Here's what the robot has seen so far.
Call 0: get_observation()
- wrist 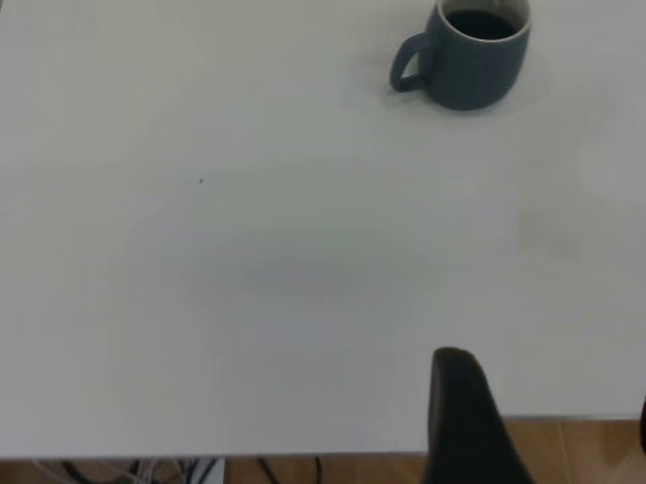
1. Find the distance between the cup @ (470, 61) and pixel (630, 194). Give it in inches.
The distance from the cup @ (470, 61) to pixel (630, 194) is 7.3 inches.
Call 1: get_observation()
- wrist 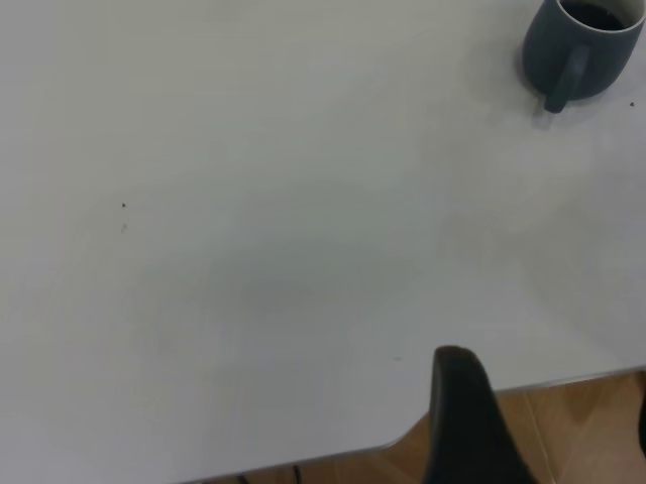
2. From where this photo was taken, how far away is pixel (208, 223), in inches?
The z-distance from the camera to pixel (208, 223) is 21.0 inches.
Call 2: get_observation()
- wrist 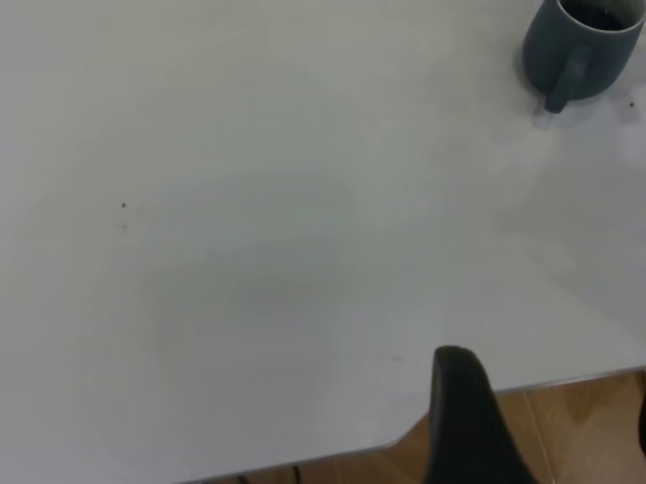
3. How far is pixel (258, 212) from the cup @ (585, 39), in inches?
Taking depth into account, pixel (258, 212) and the cup @ (585, 39) are 12.3 inches apart.
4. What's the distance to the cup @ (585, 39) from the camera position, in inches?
The photo places the cup @ (585, 39) at a depth of 20.5 inches.
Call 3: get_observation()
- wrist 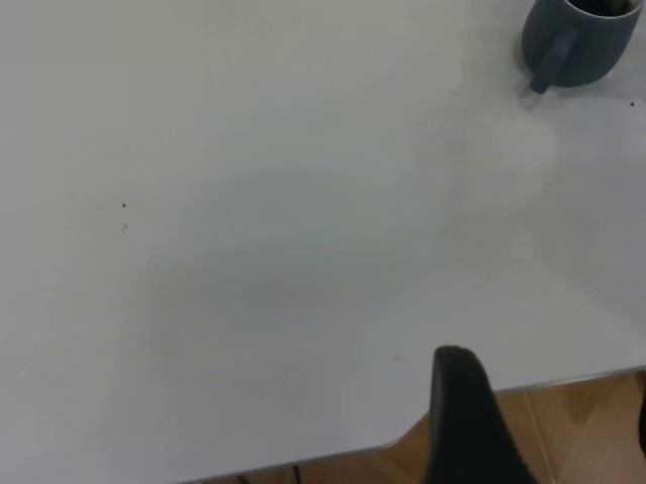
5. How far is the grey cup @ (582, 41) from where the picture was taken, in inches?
The grey cup @ (582, 41) appears at a camera distance of 20.6 inches.
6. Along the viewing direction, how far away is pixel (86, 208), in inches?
Pixel (86, 208) appears at a camera distance of 21.2 inches.
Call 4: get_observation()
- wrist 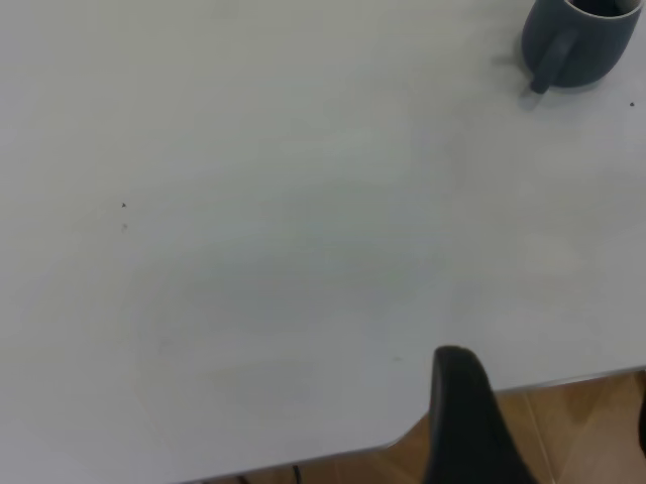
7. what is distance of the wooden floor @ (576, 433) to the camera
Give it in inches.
In this image, the depth of the wooden floor @ (576, 433) is roughly 54.6 inches.
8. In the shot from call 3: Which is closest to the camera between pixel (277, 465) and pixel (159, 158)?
Of pixel (277, 465) and pixel (159, 158), nearest the camera position is pixel (277, 465).
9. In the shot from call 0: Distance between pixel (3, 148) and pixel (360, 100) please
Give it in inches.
As the crow flies, pixel (3, 148) to pixel (360, 100) is 13.0 inches.
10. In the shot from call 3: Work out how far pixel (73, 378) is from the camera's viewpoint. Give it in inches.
The camera sees pixel (73, 378) at a depth of 18.8 inches.
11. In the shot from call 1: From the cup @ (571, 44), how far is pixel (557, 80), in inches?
The real-world distance between the cup @ (571, 44) and pixel (557, 80) is approximately 1.6 inches.
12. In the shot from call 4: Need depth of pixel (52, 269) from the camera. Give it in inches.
The photo places pixel (52, 269) at a depth of 20.2 inches.
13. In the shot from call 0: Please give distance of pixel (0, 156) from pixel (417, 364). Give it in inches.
The direct distance between pixel (0, 156) and pixel (417, 364) works out to 16.1 inches.
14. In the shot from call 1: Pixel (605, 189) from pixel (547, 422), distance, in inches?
The direct distance between pixel (605, 189) and pixel (547, 422) works out to 38.9 inches.
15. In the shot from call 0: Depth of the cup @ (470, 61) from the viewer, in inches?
The z-distance from the camera to the cup @ (470, 61) is 20.5 inches.
